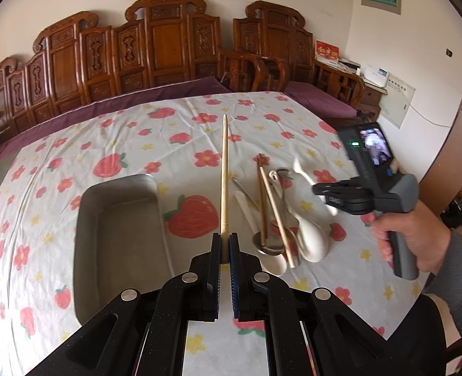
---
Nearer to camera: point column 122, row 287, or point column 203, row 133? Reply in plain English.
Between point column 122, row 287 and point column 203, row 133, the one closer to the camera is point column 122, row 287.
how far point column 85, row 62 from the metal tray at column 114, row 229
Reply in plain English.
The real-world distance between point column 85, row 62 and the metal tray at column 114, row 229 is approximately 1.223 m.
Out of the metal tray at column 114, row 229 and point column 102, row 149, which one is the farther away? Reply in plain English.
Given the metal tray at column 114, row 229 and point column 102, row 149, the farther one from the lens is point column 102, row 149.
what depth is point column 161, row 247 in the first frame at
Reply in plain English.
The camera is separated from point column 161, row 247 in the first frame by 0.245 m.
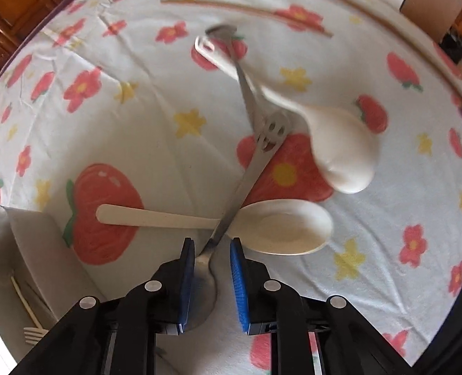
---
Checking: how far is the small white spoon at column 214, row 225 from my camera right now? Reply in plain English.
From where the picture was taken, the small white spoon at column 214, row 225 is about 0.136 m away.
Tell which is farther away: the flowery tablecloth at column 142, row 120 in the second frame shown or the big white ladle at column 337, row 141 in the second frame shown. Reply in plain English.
Of the flowery tablecloth at column 142, row 120 in the second frame shown and the big white ladle at column 337, row 141 in the second frame shown, the camera is farther from the flowery tablecloth.
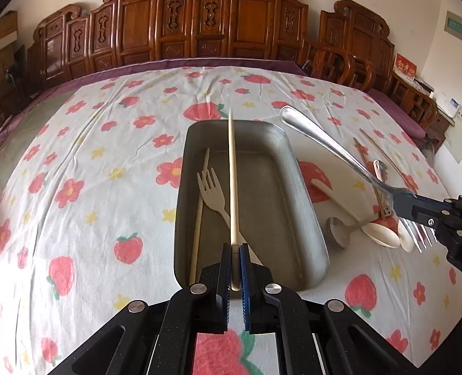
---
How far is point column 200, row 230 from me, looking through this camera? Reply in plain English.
The distance from the camera to point column 200, row 230 comes out to 0.207 m.
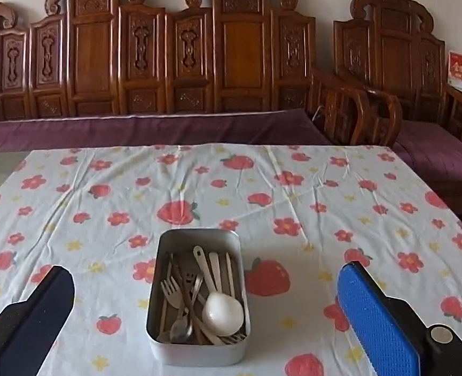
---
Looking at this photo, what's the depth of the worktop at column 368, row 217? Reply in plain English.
The camera is separated from the worktop at column 368, row 217 by 0.637 m.
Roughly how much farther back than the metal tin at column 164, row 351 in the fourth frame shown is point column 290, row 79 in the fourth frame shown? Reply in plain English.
Compared with the metal tin at column 164, row 351 in the fourth frame shown, point column 290, row 79 in the fourth frame shown is farther from the lens by 1.119 m.
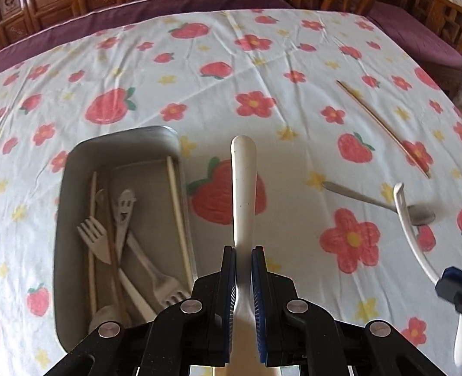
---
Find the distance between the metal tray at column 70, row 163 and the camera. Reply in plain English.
The metal tray at column 70, row 163 sits 0.235 m from the camera.
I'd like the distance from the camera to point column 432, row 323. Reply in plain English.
The range from the camera to point column 432, row 323 is 0.194 m.
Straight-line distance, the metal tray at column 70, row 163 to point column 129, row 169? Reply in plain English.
The real-world distance between the metal tray at column 70, row 163 and point column 129, row 169 is approximately 0.071 m.
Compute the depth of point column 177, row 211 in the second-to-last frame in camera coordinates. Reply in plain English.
Seen from the camera, point column 177, row 211 in the second-to-last frame lies at a depth of 0.635 m.
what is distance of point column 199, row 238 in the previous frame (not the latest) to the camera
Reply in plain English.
The distance from the camera to point column 199, row 238 in the previous frame (not the latest) is 0.516 m.
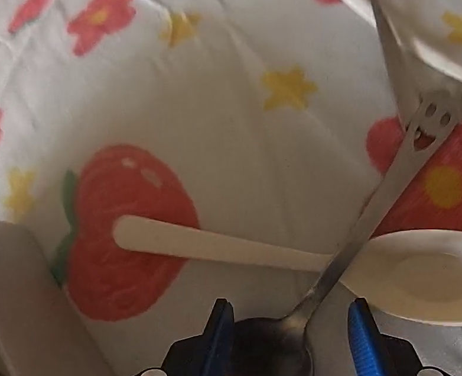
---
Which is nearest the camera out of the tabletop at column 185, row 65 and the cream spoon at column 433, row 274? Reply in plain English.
Comparing the tabletop at column 185, row 65 and the cream spoon at column 433, row 274, the smaller distance from the camera belongs to the cream spoon.
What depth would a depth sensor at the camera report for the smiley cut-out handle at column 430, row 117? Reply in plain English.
The smiley cut-out handle at column 430, row 117 is at a depth of 0.129 m.
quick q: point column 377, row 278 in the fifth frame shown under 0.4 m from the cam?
yes
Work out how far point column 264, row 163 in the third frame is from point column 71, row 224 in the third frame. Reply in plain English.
The straight-line distance between point column 264, row 163 in the third frame and point column 71, row 224 in the third frame is 0.277 m.
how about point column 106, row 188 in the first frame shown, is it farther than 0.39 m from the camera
no
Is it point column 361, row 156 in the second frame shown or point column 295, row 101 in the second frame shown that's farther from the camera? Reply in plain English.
Of point column 361, row 156 in the second frame shown and point column 295, row 101 in the second frame shown, the one farther from the camera is point column 295, row 101 in the second frame shown.
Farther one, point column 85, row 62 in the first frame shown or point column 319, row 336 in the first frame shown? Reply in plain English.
Seen from the camera, of point column 85, row 62 in the first frame shown and point column 319, row 336 in the first frame shown the further one is point column 85, row 62 in the first frame shown.
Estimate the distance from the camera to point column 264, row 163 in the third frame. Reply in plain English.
Measured from the camera, point column 264, row 163 in the third frame is 0.278 m away.
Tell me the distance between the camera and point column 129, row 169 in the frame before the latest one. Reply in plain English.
The depth of point column 129, row 169 in the frame before the latest one is 0.287 m.
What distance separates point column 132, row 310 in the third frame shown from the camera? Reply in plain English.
In camera coordinates, point column 132, row 310 in the third frame shown has a depth of 0.060 m.
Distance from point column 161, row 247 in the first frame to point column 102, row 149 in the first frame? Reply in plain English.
The distance separating point column 102, row 149 in the first frame and point column 161, row 247 in the first frame is roughly 0.312 m.
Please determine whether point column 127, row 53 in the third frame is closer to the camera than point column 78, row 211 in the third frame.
no
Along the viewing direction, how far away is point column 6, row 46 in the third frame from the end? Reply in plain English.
From where the picture was taken, point column 6, row 46 in the third frame from the end is about 1.285 m away.
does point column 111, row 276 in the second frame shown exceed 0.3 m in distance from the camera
no
